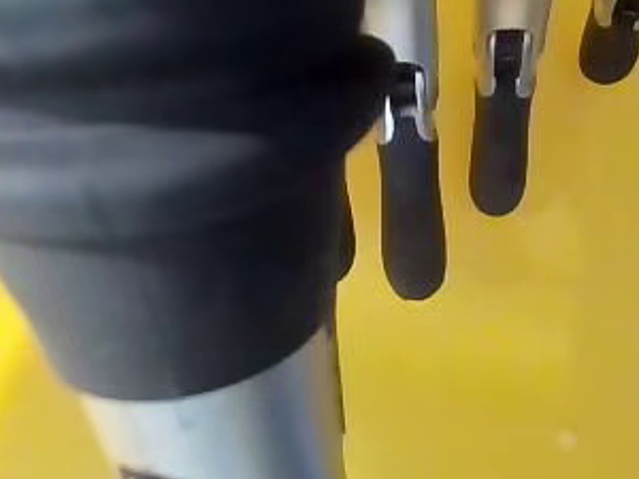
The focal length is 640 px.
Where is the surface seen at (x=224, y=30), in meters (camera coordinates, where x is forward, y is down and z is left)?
(0.047, -0.015, 0.007)

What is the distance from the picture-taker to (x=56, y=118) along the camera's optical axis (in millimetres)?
51

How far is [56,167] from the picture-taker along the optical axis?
52 millimetres

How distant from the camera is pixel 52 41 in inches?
1.83

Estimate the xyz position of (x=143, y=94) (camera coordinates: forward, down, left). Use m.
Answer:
(0.049, -0.011, 0.012)

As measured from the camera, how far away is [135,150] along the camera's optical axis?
1.99 inches

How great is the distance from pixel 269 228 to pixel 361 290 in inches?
4.62

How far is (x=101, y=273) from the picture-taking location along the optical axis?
5.6 centimetres

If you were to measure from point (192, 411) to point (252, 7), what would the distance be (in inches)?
1.41

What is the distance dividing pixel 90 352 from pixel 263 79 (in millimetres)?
28

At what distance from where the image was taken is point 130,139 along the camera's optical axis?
0.050 m

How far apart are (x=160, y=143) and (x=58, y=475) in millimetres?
123

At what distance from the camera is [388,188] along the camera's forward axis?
142 mm

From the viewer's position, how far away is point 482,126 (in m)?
0.144

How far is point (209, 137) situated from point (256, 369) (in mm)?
23

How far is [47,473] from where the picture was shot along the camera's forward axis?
5.90 inches

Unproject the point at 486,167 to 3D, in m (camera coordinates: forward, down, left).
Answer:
(0.150, -0.018, -0.040)
